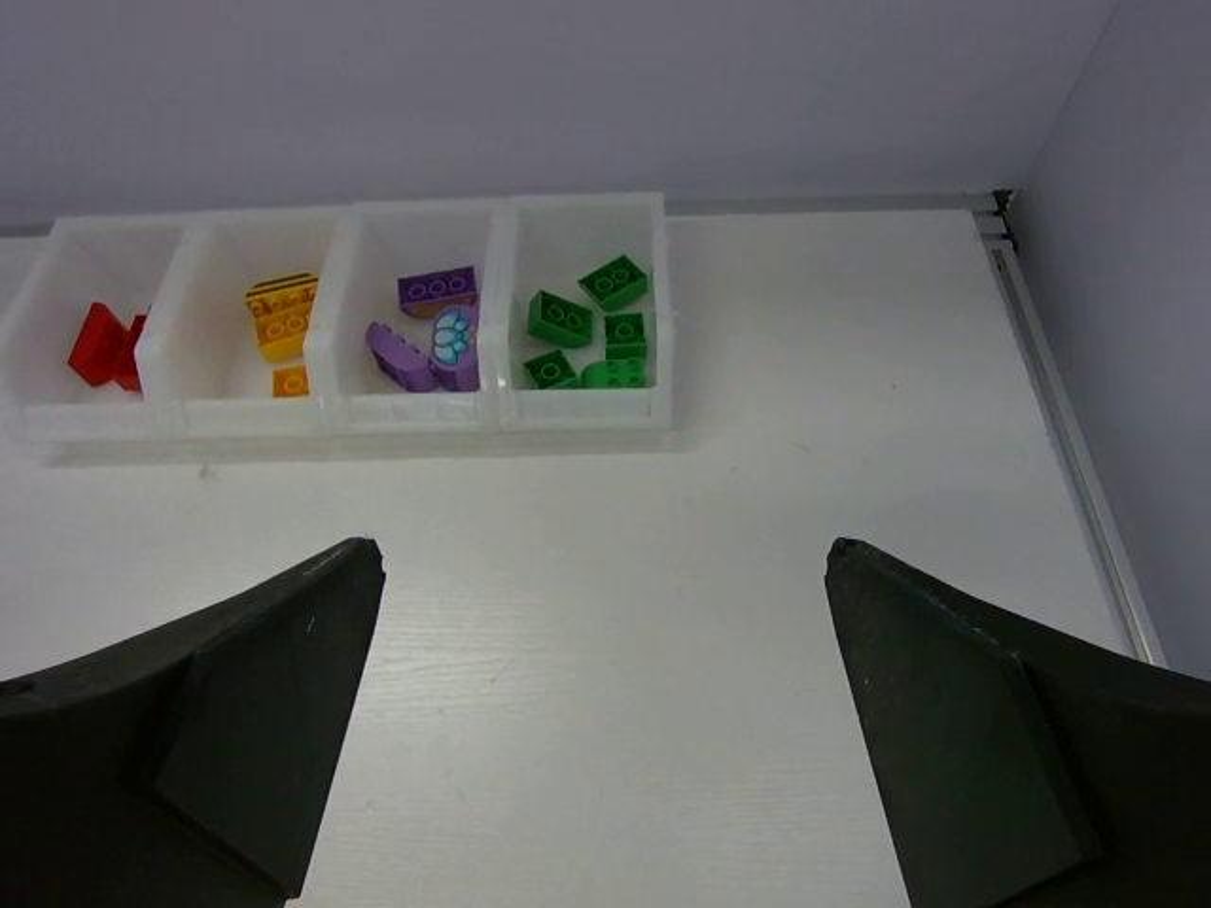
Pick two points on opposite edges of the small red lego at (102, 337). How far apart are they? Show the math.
Actual size ≈ 5.7 cm
Edges: (85, 380), (112, 314)
Size in the image = sqrt((112 - 85)^2 + (380 - 314)^2) = 71 px
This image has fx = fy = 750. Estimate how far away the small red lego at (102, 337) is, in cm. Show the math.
Distance = focal length * actual size / size in the image = 750 * 5.7 / 71 = 60.2 cm
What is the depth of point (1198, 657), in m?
0.456
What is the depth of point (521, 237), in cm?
56.4
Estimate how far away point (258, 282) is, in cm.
62.7
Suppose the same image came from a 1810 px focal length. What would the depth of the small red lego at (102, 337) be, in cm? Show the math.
Distance = focal length * actual size / size in the image = 1810 * 5.7 / 71 = 145.3 cm
